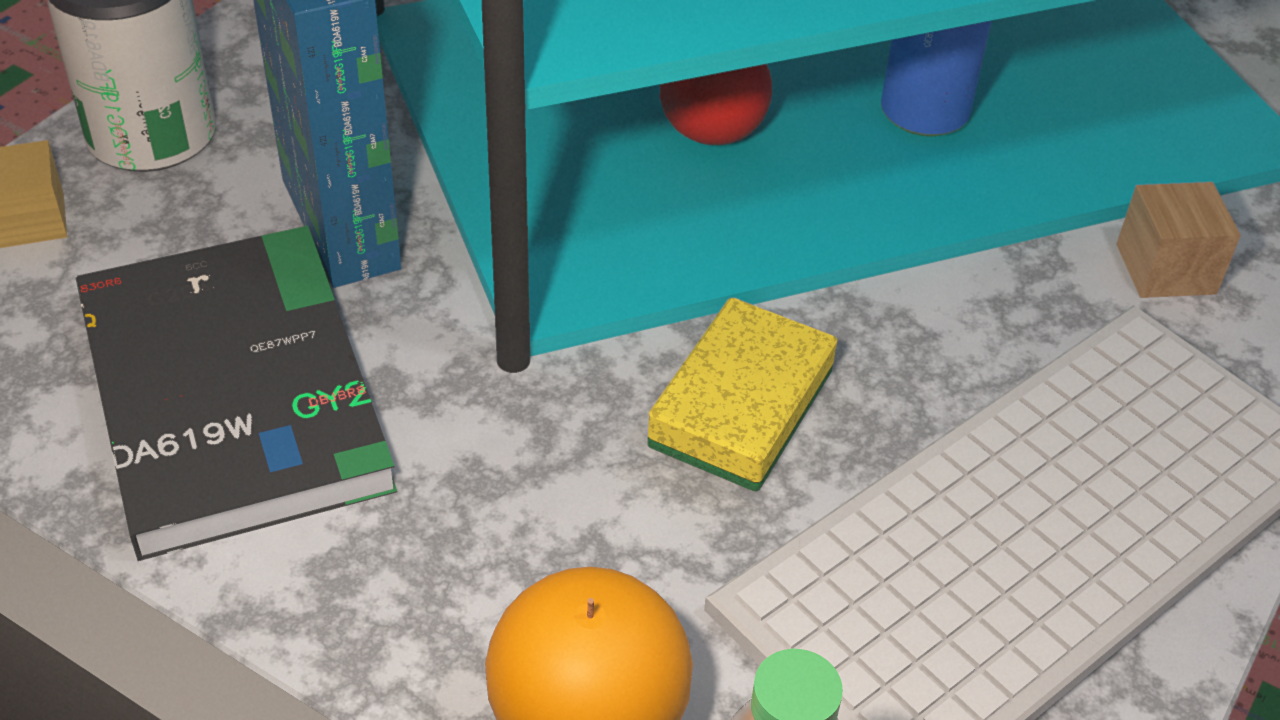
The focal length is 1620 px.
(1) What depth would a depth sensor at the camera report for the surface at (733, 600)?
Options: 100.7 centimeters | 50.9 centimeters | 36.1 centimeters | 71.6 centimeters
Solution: 71.6 centimeters
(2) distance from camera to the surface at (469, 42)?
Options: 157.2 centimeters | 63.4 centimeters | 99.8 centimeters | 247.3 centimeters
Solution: 99.8 centimeters
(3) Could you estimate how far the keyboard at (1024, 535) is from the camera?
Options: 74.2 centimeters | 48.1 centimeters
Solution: 74.2 centimeters
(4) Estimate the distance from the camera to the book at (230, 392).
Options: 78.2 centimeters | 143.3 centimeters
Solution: 78.2 centimeters
